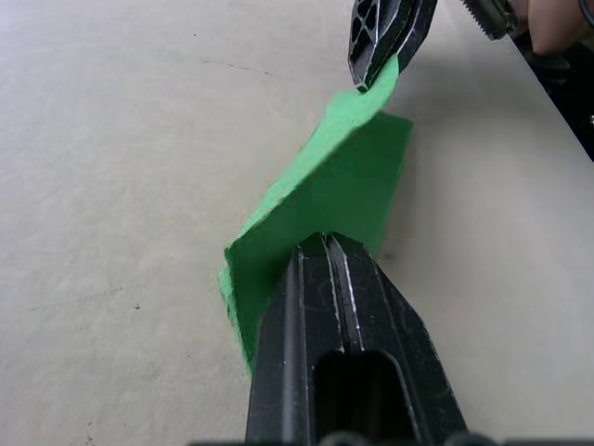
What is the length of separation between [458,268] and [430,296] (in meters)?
0.017

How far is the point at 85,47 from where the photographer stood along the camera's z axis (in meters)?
0.155

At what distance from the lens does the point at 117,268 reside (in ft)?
0.321

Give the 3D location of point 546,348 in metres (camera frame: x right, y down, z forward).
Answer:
(0.074, 0.038, 0.108)

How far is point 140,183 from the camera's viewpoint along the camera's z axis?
11.6 centimetres

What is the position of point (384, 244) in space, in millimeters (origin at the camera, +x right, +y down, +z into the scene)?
(28, 7, 118)

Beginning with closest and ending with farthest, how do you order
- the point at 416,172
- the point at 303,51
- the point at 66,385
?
the point at 66,385 → the point at 416,172 → the point at 303,51

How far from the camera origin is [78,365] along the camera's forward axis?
0.081 metres

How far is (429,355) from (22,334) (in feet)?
0.289

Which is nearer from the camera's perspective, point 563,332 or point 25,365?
point 25,365

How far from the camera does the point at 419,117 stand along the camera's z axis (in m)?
0.172

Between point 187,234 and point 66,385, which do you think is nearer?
point 66,385

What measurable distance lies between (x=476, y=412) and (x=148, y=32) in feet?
0.642

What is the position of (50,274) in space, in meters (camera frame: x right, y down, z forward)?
(-0.064, 0.014, 0.094)

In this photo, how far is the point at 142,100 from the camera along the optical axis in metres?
0.141

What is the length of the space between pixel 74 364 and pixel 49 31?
14.8 centimetres

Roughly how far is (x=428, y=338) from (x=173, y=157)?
10.0 cm

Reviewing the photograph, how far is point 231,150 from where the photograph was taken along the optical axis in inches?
5.23

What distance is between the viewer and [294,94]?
0.163m

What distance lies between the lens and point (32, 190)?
4.25 inches

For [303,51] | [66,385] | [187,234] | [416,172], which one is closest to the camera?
[66,385]

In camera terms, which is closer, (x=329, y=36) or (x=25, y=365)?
(x=25, y=365)

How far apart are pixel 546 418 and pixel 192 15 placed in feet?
0.719
